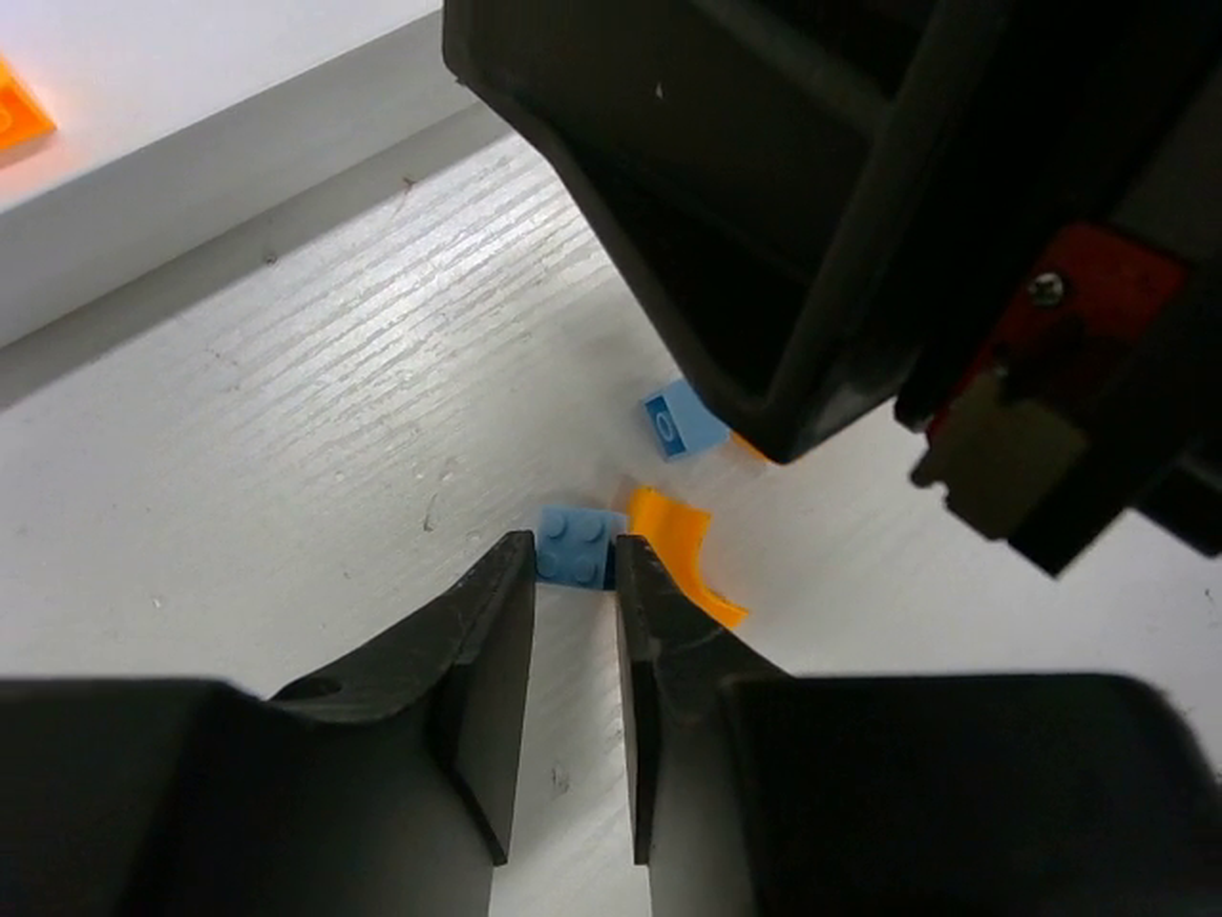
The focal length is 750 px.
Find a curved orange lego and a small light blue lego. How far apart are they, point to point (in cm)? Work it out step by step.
Curved orange lego: at (669, 524), depth ≈ 16.2 cm
Small light blue lego: at (575, 539), depth ≈ 15.4 cm
Difference across the image ≈ 2.0 cm
Depth difference = 16.2 − 15.4 = 0.8 cm
Straight-line distance = √(difference across the image² + depth difference²) = √(2.0² + 0.8²) = 2.2 cm
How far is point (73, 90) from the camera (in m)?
0.14
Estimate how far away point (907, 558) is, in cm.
18.2
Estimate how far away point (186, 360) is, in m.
0.15
